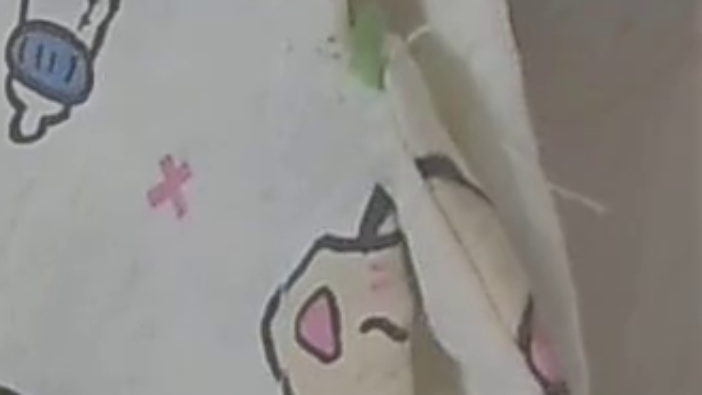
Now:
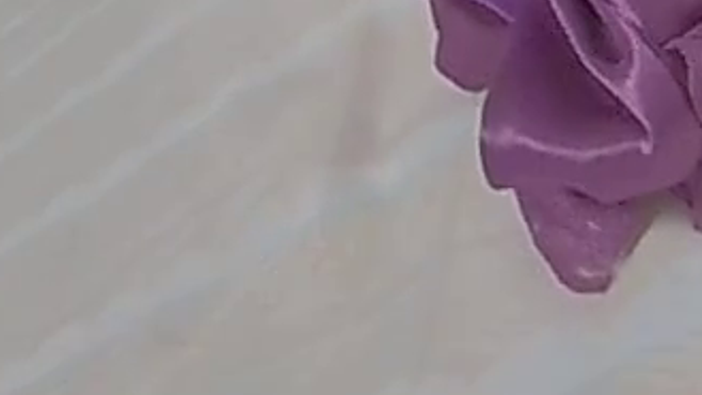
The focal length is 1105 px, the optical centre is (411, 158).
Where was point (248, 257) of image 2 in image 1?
out of view
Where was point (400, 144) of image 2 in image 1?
out of view
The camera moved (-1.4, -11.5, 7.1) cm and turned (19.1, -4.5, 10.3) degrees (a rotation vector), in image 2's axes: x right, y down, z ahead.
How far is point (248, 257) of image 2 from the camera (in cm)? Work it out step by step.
Same point in image 1: out of view, so can't triangulate
Estimated depth ≈ 28.4 cm
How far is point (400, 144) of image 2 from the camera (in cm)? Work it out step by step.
Same point in image 1: out of view, so can't triangulate
Estimated depth ≈ 27.3 cm
